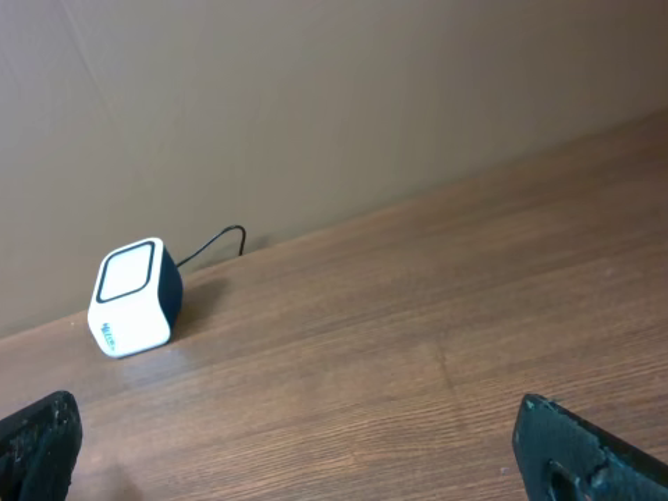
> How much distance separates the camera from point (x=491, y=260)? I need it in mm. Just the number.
438
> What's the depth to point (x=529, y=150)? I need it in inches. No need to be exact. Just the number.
24
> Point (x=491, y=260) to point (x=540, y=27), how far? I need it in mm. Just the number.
312
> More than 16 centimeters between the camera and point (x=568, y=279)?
Yes.
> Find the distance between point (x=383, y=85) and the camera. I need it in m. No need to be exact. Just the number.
0.57
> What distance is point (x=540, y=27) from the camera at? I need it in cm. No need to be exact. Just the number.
55
